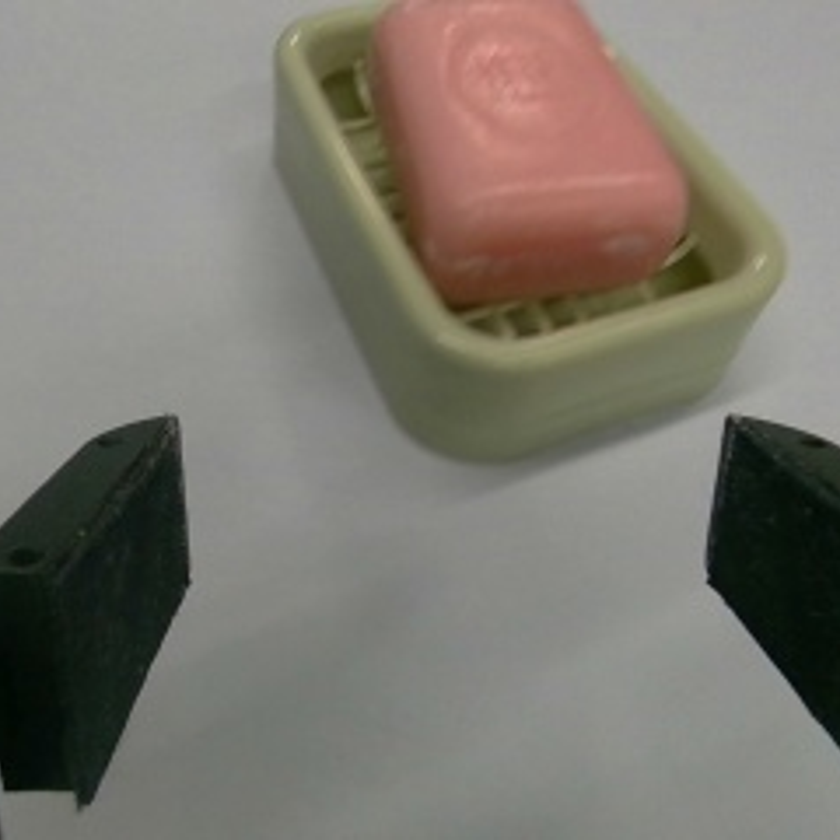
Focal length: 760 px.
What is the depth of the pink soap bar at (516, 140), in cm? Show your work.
Actual size: about 5.1 cm
Endpoints: (397, 174), (640, 106)
Size in pixels = sqrt((640 - 397)^2 + (174 - 106)^2) = 252 px
Distance = focal length * actual size / size in pixels = 760 * 5.1 / 252 = 15.4 cm
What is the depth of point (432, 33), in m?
0.162
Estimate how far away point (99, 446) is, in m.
0.090
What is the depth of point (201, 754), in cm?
12.9
